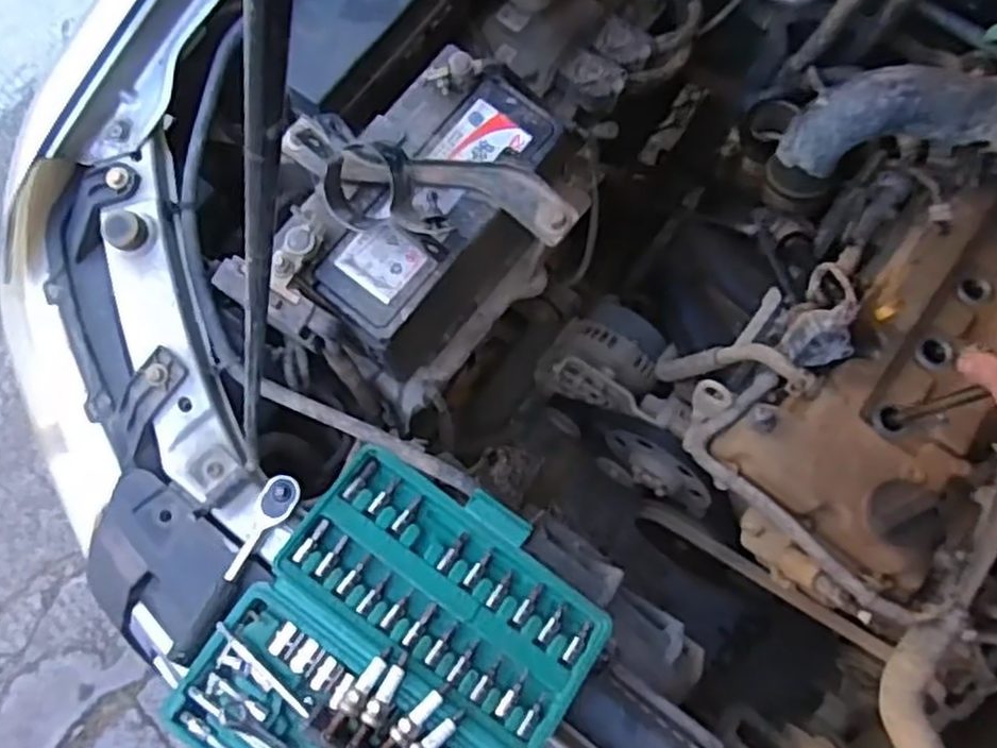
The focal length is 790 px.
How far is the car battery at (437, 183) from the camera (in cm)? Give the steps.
Edges: (325, 308), (540, 104)
True size: about 27.1 cm
Apparent size = sqrt((540 - 325)^2 + (308 - 104)^2) = 296 px
Depth = focal length * true size / apparent size = 790 * 27.1 / 296 = 72.3 cm
